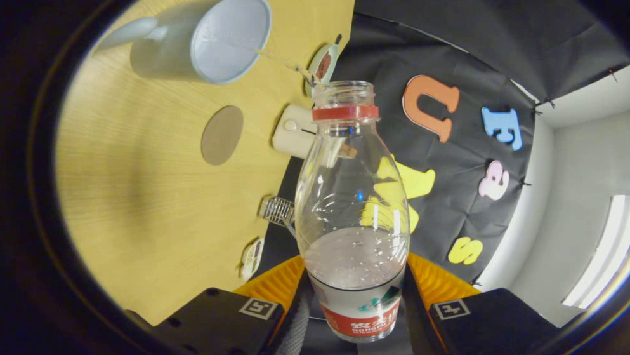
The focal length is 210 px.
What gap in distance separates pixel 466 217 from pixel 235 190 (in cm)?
110.1

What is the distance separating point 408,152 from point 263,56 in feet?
2.44

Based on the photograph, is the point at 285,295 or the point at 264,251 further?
the point at 264,251

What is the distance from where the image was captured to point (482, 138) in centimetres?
83.0

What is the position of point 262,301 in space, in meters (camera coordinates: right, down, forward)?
(-0.027, 0.062, 0.075)

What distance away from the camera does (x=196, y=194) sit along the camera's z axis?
30.0 centimetres

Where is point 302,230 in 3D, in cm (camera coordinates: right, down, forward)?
(-0.7, 3.0, 10.0)

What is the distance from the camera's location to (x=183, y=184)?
260 millimetres

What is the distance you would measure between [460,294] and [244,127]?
40.7 cm

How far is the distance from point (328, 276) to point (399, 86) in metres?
0.94

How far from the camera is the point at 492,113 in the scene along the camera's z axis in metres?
0.81

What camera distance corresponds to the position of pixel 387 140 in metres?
0.82

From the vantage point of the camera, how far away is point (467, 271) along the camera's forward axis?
934 mm

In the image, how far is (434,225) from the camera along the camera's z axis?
0.89 m

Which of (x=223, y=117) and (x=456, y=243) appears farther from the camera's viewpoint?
(x=456, y=243)

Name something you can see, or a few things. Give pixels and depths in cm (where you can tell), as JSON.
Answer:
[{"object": "bottle", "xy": [351, 209], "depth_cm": 8.7}, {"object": "bench", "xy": [136, 209]}, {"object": "cup", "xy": [212, 37]}, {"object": "round coaster", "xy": [222, 134], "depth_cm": 31.2}]

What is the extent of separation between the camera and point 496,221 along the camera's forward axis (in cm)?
89.3

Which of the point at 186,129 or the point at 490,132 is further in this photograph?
the point at 490,132
